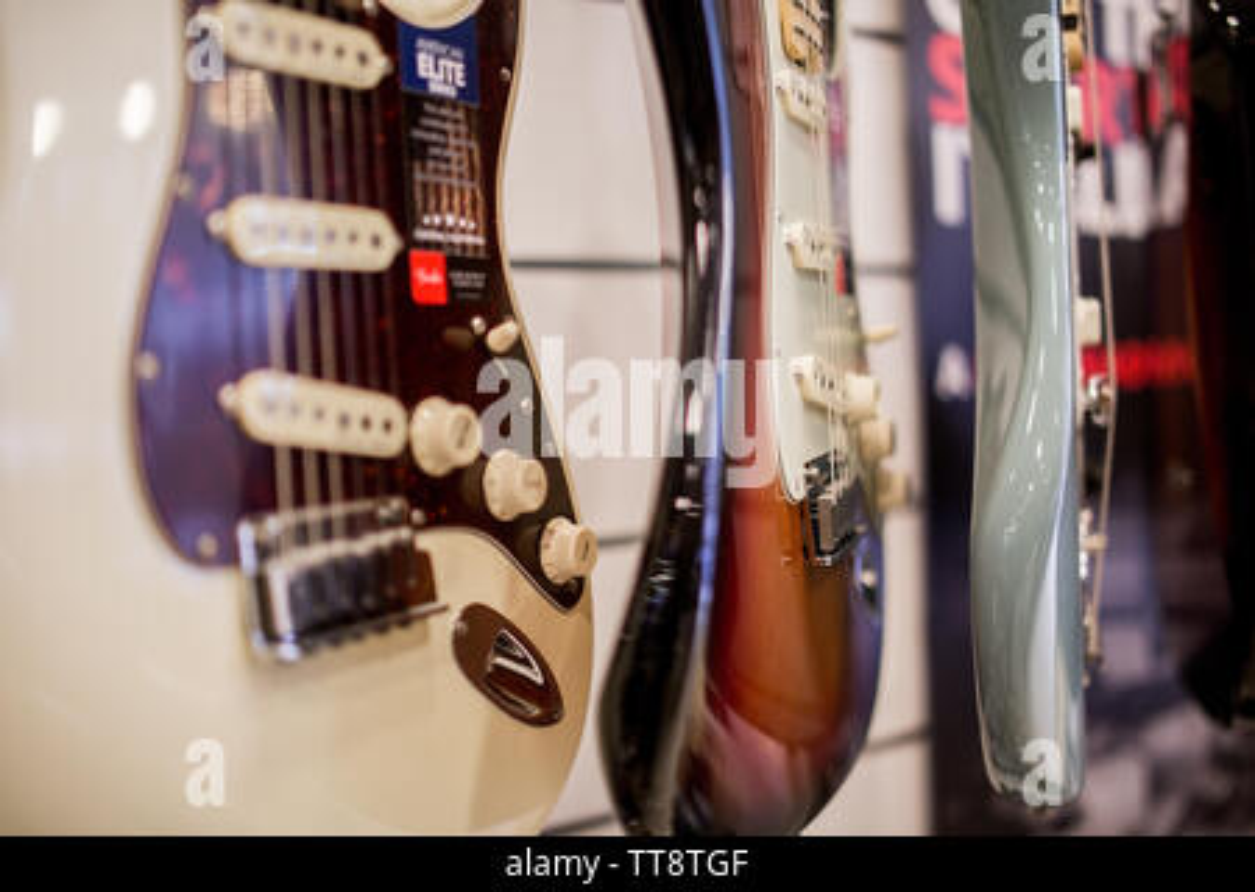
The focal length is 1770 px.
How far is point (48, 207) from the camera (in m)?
0.529
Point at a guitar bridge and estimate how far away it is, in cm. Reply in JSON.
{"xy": [333, 575], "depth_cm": 55.5}
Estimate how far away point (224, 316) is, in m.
0.537
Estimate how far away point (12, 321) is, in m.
0.528
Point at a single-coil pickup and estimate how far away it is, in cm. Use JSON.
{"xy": [308, 235], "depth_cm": 55.2}
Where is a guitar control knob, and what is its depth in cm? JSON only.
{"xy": [444, 436], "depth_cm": 58.5}
